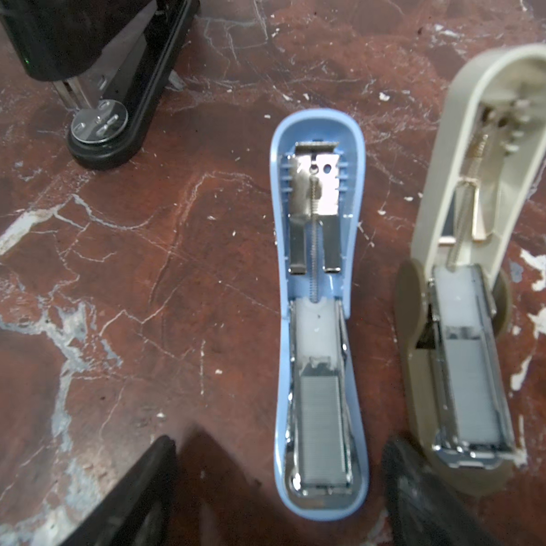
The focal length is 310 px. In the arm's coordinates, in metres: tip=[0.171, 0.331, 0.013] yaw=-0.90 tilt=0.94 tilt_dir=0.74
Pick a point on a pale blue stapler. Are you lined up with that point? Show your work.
Pale blue stapler: at (317, 331)
Where the gripper would land, going straight down: (272, 451)
Offset right in the picture ≈ 0.017 m
Offset up in the picture ≈ 0.033 m
Picture right, in the arm's axes = (cos(yaw), sin(yaw)) = (cos(-0.90), sin(-0.90)) = (0.622, -0.783)
Picture up, in the arm's axes = (-sin(yaw), cos(yaw)) = (0.783, 0.622)
Move = offset right × picture right + offset up × picture up = 0.017 × (0.622, -0.783) + 0.033 × (0.783, 0.622) = (0.036, 0.007) m
Target = tip + move = (0.171, 0.331) + (0.036, 0.007) = (0.207, 0.338) m
Distance to move = √(0.036² + 0.007²) = 0.037 m
Lined up (within 0.02 m)? 0.037 ≥ 0.02, so no
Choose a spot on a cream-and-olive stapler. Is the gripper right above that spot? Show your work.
Cream-and-olive stapler: at (464, 307)
Where the gripper would land, going straight down: (272, 451)
Offset right in the picture ≈ 0.063 m
Offset up in the picture ≈ 0.037 m
Picture right, in the arm's axes = (cos(yaw), sin(yaw)) = (cos(-0.90), sin(-0.90)) = (0.622, -0.783)
Picture up, in the arm's axes = (-sin(yaw), cos(yaw)) = (0.783, 0.622)
Move = offset right × picture right + offset up × picture up = 0.063 × (0.622, -0.783) + 0.037 × (0.783, 0.622) = (0.068, -0.026) m
Target = tip + move = (0.171, 0.331) + (0.068, -0.026) = (0.239, 0.305) m
Distance to move = √(0.068² + (-0.026)²) = 0.073 m
Lined up (within 0.02 m)? 0.073 ≥ 0.02, so no
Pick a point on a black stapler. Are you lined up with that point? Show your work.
Black stapler: at (128, 108)
Where the gripper would land, going straight down: (272, 451)
Offset right in the picture ≈ -0.074 m
Offset up in the picture ≈ 0.151 m
Picture right, in the arm's axes = (cos(yaw), sin(yaw)) = (cos(-0.90), sin(-0.90)) = (0.622, -0.783)
Picture up, in the arm's axes = (-sin(yaw), cos(yaw)) = (0.783, 0.622)
Move = offset right × picture right + offset up × picture up = -0.074 × (0.622, -0.783) + 0.151 × (0.783, 0.622) = (0.072, 0.152) m
Target = tip + move = (0.171, 0.331) + (0.072, 0.152) = (0.243, 0.483) m
Distance to move = √(0.072² + 0.152²) = 0.168 m
Lined up (within 0.02 m)? 0.168 ≥ 0.02, so no
